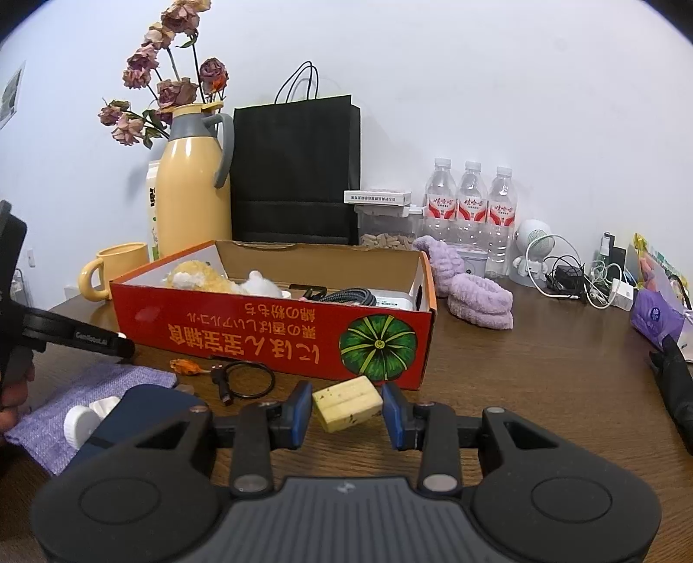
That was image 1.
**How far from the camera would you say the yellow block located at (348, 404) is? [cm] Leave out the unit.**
14.1

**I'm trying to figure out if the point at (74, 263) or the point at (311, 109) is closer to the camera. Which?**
point at (311, 109)

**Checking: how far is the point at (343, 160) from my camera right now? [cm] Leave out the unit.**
50.7

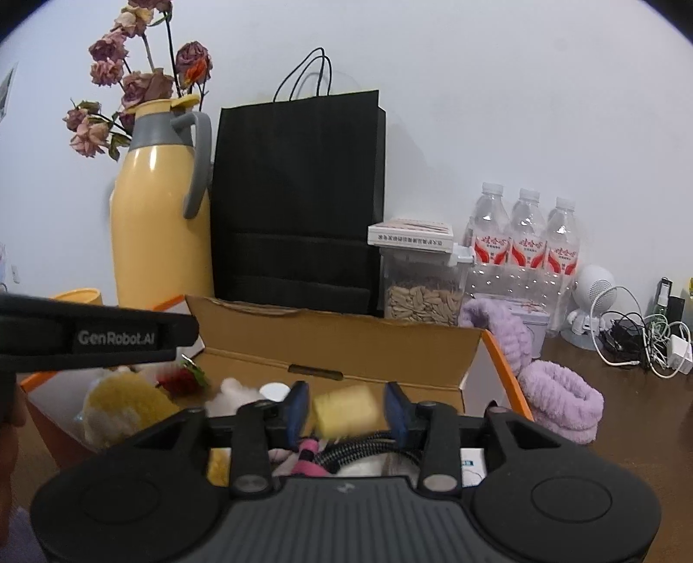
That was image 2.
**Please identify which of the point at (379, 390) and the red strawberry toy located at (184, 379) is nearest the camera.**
red strawberry toy located at (184, 379)

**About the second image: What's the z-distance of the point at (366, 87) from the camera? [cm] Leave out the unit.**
42.8

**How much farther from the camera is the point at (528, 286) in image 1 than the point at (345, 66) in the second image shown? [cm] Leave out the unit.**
13.7

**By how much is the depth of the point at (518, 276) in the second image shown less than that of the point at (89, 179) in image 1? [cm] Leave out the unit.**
33.0

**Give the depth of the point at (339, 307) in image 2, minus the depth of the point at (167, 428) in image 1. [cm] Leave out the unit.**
35.7

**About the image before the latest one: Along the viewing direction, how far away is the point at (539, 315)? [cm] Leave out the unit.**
41.8

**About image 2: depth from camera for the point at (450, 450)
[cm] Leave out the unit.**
6.9

